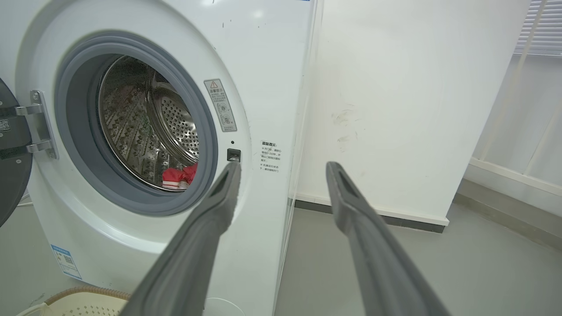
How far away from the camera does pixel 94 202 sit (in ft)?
1.522

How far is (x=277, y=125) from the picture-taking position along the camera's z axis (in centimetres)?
30.7

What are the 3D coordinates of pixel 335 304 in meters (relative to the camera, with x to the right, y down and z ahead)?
(0.163, 0.436, 0.619)

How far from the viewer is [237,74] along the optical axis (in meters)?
0.292

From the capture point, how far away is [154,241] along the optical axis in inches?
18.34

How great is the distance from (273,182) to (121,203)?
0.345 metres

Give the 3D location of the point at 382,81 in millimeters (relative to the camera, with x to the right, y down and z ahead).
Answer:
(380, -273, 792)

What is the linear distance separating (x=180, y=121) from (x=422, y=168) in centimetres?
95.7

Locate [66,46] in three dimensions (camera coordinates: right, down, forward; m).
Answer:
(-0.362, -0.185, 0.348)

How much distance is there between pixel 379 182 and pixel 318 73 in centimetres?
52.1

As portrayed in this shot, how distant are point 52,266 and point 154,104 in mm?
596

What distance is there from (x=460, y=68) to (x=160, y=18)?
0.908 m

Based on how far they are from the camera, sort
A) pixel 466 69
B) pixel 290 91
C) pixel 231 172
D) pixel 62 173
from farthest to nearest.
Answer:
pixel 466 69, pixel 62 173, pixel 290 91, pixel 231 172

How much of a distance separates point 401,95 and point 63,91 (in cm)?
94.8

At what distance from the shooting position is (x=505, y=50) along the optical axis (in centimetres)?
67.8

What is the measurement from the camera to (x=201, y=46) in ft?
0.990

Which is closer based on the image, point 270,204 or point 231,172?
point 231,172

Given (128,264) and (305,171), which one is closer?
(128,264)

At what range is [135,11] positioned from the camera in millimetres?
304

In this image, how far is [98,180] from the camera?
1.444 ft

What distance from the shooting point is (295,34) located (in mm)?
263

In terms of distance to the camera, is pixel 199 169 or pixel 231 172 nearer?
pixel 231 172

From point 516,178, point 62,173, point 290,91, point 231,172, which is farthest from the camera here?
point 516,178
